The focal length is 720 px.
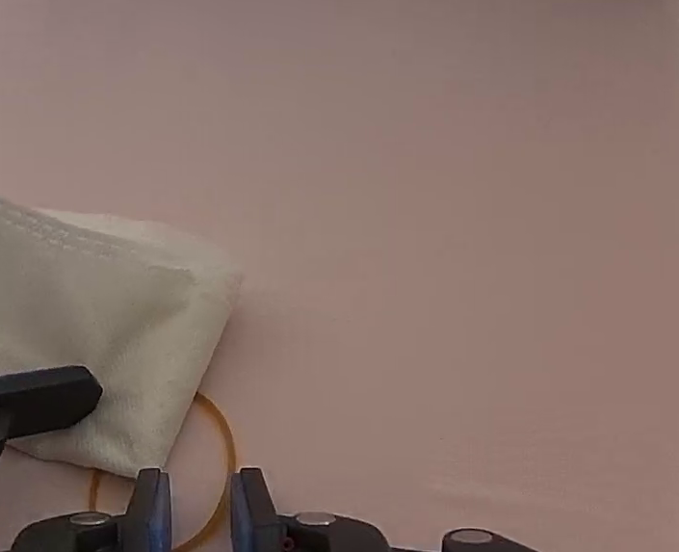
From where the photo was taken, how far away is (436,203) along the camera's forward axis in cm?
24.1

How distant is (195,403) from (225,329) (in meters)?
0.026

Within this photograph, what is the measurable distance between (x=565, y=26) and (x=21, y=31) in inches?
10.94

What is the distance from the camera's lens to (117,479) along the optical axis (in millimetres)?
166

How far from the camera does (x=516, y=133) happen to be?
0.271m

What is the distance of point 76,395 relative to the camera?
161 mm

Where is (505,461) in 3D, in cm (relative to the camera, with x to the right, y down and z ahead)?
(4.3, 4.6, 17.5)

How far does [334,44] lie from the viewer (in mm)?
315

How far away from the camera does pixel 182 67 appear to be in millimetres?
300

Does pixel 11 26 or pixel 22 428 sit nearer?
pixel 22 428

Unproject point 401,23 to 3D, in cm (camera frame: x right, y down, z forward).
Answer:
(3.3, -12.0, 33.1)

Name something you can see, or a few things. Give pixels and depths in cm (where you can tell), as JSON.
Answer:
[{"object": "bag", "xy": [119, 300], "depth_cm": 17.9}, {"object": "pink table", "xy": [486, 211], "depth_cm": 23.9}, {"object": "thin yellow rubber band", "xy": [230, 450]}]

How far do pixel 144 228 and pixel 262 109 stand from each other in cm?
9.7

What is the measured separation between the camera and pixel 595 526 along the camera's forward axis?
16.3 centimetres

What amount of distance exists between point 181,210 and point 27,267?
7.1cm

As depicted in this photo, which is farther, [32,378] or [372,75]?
[372,75]

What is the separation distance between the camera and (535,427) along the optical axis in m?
0.182

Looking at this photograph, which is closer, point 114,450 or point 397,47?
point 114,450
